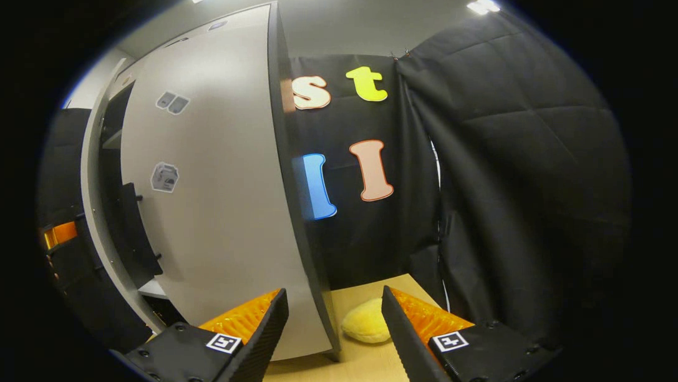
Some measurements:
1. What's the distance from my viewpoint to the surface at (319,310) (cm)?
28.4
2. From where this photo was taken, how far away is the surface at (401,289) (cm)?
69.2
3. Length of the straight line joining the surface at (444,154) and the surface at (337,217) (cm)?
59.0
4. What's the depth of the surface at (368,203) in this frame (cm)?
87.9
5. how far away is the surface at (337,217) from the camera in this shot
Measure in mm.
828
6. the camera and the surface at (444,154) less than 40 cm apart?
no
